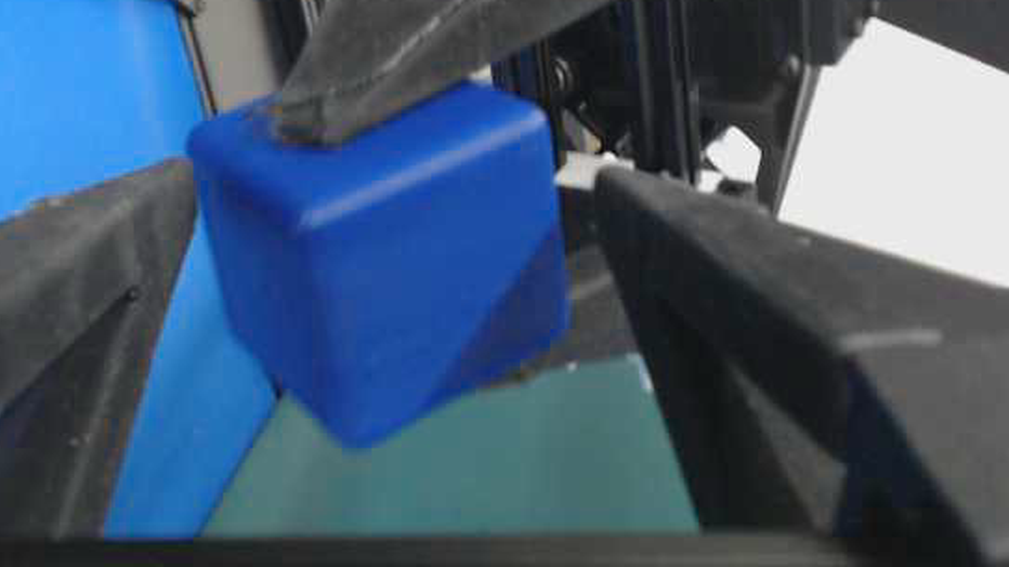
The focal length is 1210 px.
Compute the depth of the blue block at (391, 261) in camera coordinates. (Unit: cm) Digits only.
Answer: 15.6
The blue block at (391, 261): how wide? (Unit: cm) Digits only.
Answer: 5.0
